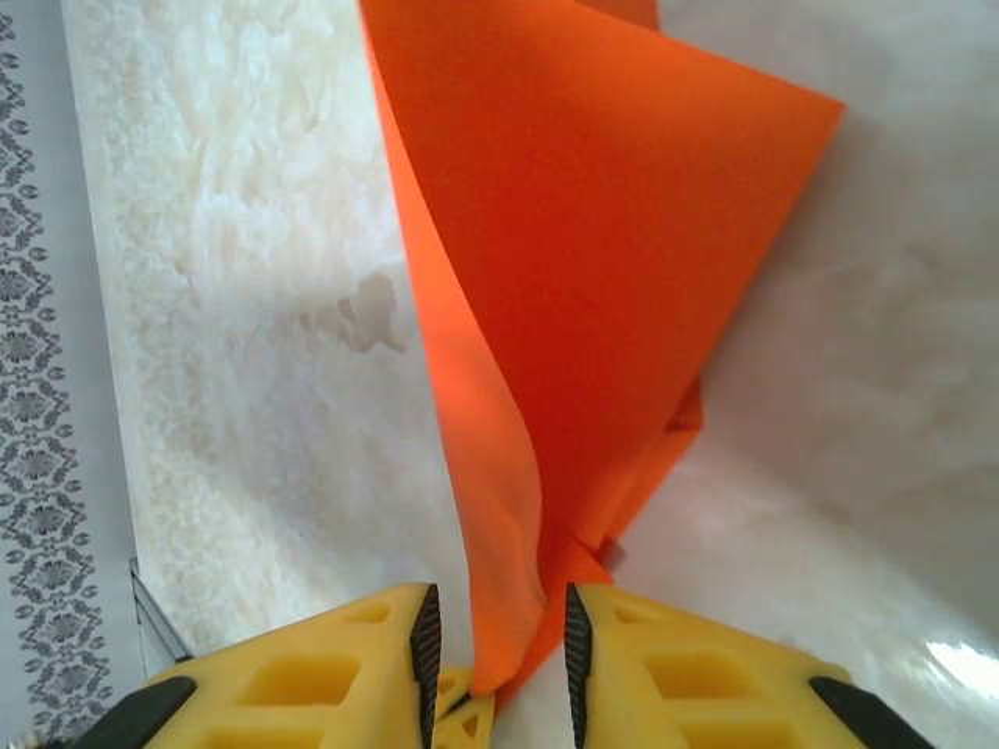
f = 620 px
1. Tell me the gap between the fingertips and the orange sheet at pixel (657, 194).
Roughly 0.078 m.
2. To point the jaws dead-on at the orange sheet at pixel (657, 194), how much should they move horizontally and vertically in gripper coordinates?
Right by 0.029 m, then up by 0.054 m.
